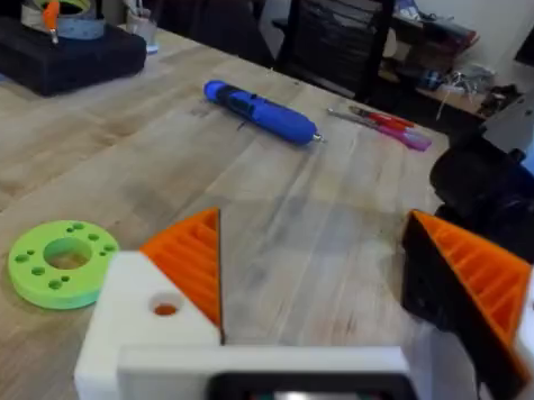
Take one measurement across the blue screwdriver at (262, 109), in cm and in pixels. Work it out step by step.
Physical size ≈ 4.7 cm
Endpoints: (255, 125), (268, 99)
Size in the image = √((268 - 255)² + (125 - 99)²) = 29 px
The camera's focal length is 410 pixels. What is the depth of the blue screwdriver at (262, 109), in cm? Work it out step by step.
Depth = focal length × physical size / size in the image = 410 × 4.7 / 29 = 66.4 cm
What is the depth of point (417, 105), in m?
1.928
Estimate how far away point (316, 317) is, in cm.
37.4
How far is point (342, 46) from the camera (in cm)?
173.3
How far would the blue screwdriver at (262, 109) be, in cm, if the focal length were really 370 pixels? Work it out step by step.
Depth = focal length × physical size / size in the image = 370 × 4.7 / 29 = 60.0 cm
